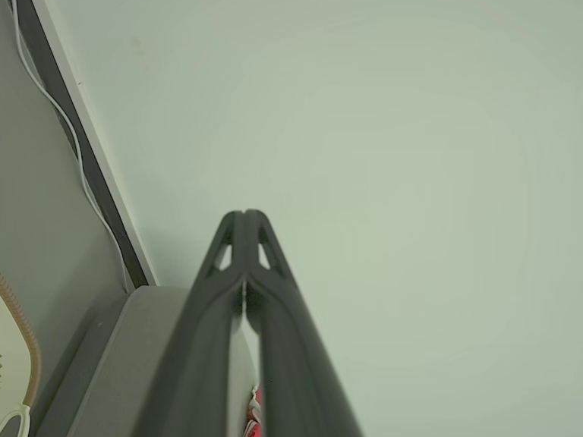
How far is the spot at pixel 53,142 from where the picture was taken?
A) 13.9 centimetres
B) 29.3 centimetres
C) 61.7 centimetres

C) 61.7 centimetres

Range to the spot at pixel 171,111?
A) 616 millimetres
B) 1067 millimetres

A) 616 millimetres

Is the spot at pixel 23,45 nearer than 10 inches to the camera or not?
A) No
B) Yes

A) No

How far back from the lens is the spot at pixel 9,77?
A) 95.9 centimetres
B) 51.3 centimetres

B) 51.3 centimetres

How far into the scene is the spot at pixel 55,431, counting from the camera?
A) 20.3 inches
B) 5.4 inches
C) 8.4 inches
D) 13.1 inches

A) 20.3 inches

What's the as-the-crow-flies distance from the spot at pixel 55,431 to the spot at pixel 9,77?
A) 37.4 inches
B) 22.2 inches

B) 22.2 inches

